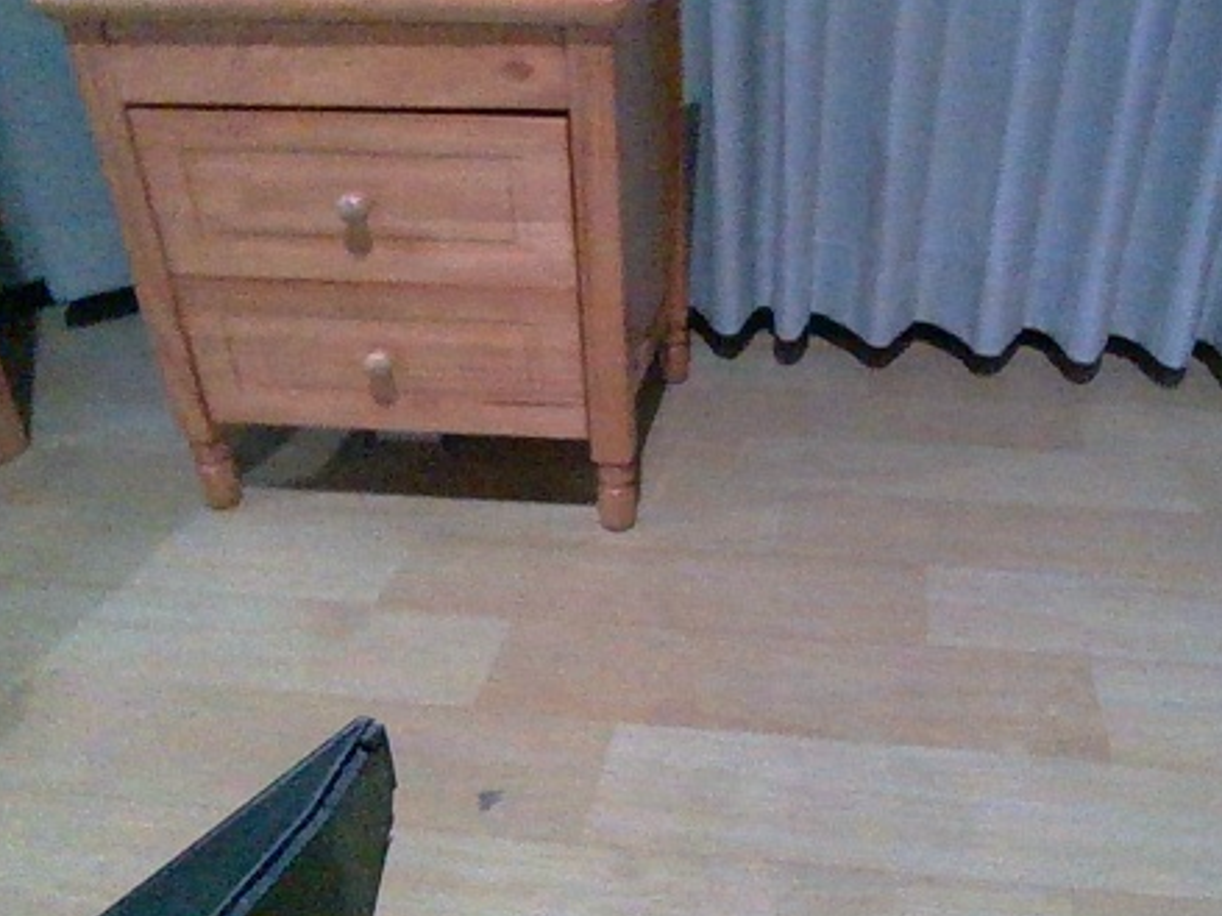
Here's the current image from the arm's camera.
- What does the drawer at (352, 196) measure across? Use mm.
- Around 137 mm
- Need the drawer at (352, 196)'s length. Use mm.
- Around 362 mm
- How far away from the viewer does the drawer at (352, 196) sit? Use mm.
- Around 917 mm
